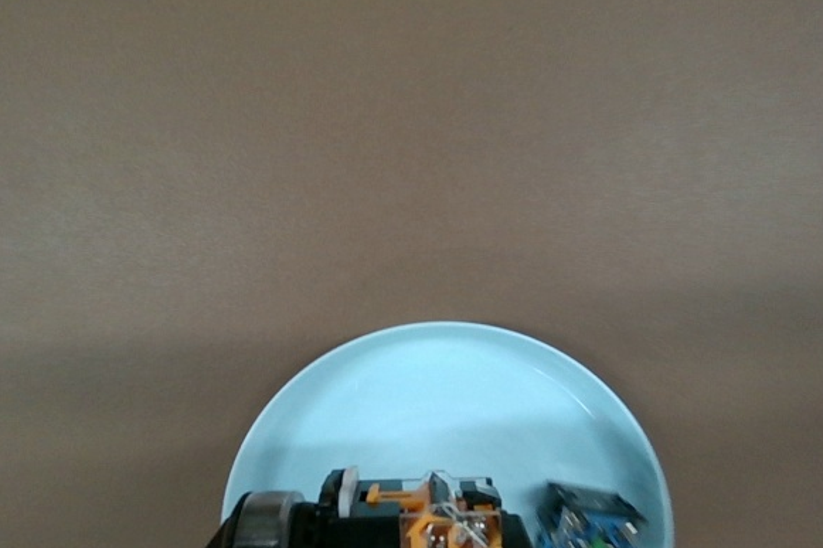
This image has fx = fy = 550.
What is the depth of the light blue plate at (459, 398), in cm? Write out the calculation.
Real span ≈ 15.8 cm
Edges: (268, 404), (665, 481)
Apparent span = √((665 - 268)² + (481 - 404)²) = 404 px
Distance = focal length × real span / apparent span = 550 × 15.8 / 404 = 21.5 cm
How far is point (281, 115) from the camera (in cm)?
22.1
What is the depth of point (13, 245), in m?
0.23
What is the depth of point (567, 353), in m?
0.23
